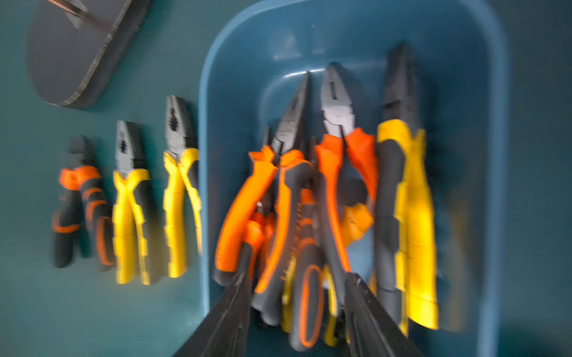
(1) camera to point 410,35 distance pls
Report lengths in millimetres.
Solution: Estimated at 137 mm.
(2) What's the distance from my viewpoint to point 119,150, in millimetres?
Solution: It's 227 mm away.
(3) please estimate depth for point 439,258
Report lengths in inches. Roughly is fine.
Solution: Maybe 5 in.
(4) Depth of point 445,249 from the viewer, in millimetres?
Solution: Roughly 131 mm.
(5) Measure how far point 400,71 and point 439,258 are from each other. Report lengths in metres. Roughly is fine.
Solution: Around 0.12 m, point to point.
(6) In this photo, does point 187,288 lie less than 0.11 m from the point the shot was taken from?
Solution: no
